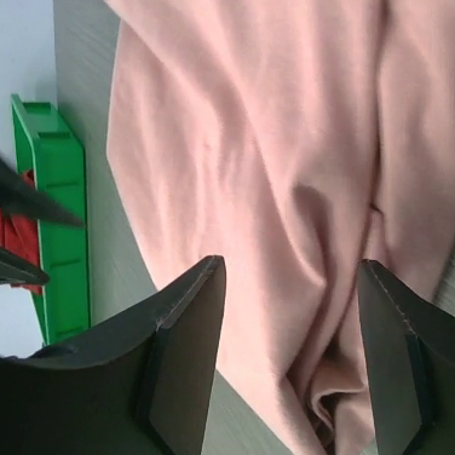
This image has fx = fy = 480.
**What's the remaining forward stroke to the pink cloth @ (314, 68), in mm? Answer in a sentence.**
Depth-wise, along the approach, the pink cloth @ (314, 68) lies in front of the fingers by 56 mm.

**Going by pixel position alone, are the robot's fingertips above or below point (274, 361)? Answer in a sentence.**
The robot's fingertips appear above point (274, 361) in the camera image.

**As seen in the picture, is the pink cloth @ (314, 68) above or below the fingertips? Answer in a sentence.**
In the picture, the pink cloth @ (314, 68) is above the fingertips.

